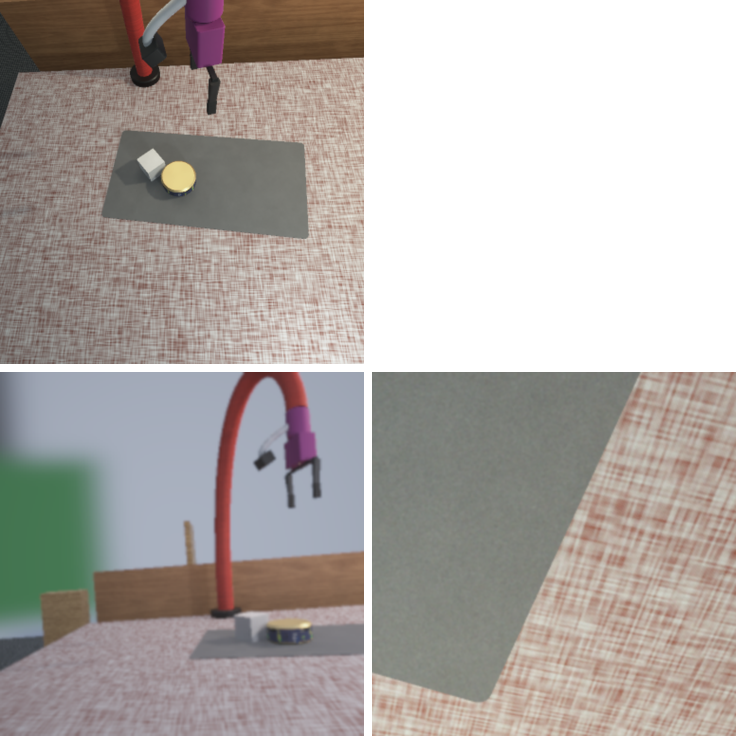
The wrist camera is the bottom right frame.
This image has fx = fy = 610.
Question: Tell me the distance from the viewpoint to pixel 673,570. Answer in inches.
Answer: 16.2 inches from the camera.

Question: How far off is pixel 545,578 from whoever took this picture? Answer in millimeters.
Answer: It's 411 millimeters away.

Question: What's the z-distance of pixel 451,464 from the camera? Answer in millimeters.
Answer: 365 millimeters from the camera.

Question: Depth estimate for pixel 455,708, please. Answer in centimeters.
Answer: It's 46.6 centimeters away.

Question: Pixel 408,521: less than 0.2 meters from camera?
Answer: No

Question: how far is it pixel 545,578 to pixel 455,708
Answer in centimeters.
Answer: Close to 13.6 centimeters.

